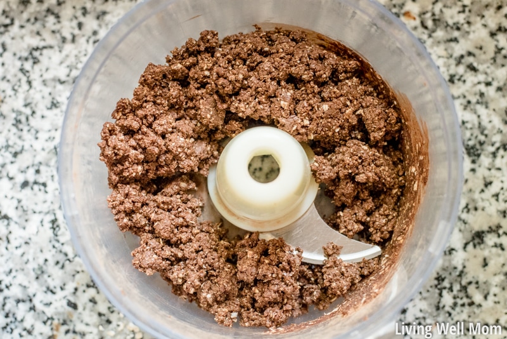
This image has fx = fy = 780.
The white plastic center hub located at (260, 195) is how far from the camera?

34.3 cm

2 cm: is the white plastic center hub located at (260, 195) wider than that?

yes

